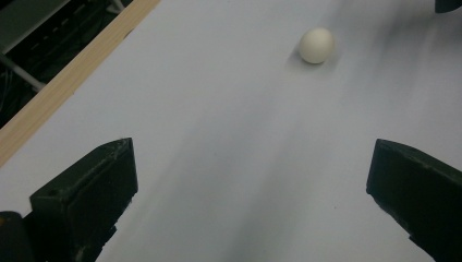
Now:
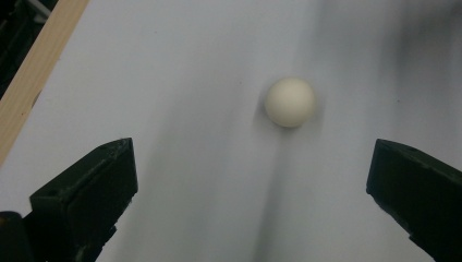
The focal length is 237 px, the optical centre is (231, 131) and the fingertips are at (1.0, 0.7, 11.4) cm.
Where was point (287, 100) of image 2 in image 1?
[314, 40]
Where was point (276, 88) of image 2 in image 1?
[308, 33]
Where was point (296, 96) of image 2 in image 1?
[321, 38]
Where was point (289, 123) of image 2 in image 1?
[313, 58]
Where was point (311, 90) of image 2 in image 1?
[331, 35]
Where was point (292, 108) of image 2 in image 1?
[317, 46]
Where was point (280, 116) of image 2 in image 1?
[309, 52]
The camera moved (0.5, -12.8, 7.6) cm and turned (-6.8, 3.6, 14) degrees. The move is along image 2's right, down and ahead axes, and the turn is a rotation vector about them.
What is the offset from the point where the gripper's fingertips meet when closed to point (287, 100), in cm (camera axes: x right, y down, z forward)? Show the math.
Match in image 1: (314, 40)
Lens distortion: small
With the camera's turn undone = (314, 40) rotated by (6.8, -3.6, -14) degrees = (273, -9)
Parallax in y = -9 - 100 = -109 px
Pixels from centre = -9 - 131 = -140 px
Depth = (focal length * move down - pixels from centre * move ahead) / parallax = (237 * (-12.8) - (-140) * 7.6) / (-109) = (-3033.6 - (-1064)) / (-109) = -1969.6 / (-109) = 18.1 cm
Right of the camera = (x - centre x) * depth / focal length = (287 - 231) * 18.1 / 237 = 4.3 cm
Down from the camera = (y - centre y) * depth / focal length = (100 - 131) * 18.1 / 237 = -2.4 cm
From the fingertips = (right, down, depth) - fingertips = (4.3, -2.4, 18.1) - (1.0, 0.7, 11.4) = (3.3, -3.1, 6.7) cm
Between the fingers? no
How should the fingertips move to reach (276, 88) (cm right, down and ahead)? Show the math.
Match in image 1: (308, 33)
Lens distortion: small
With the camera's turn undone = (308, 33) rotated by (6.8, -3.6, -14) degrees = (266, -15)
Parallax in y = -15 - 88 = -103 px
Pixels from centre = -15 - 131 = -146 px
Depth = (focal length * move down - pixels from centre * move ahead) / parallax = (237 * (-12.8) - (-146) * 7.6) / (-103) = (-3033.6 - (-1109.6)) / (-103) = -1924 / (-103) = 18.7 cm
Right of the camera = (x - centre x) * depth / focal length = (276 - 231) * 18.7 / 237 = 3.6 cm
Down from the camera = (y - centre y) * depth / focal length = (88 - 131) * 18.7 / 237 = -3.4 cm
From the fingertips = (right, down, depth) - fingertips = (3.6, -3.4, 18.7) - (1.0, 0.7, 11.4) = (2.6, -4.1, 7.3) cm
Between the fingers? no
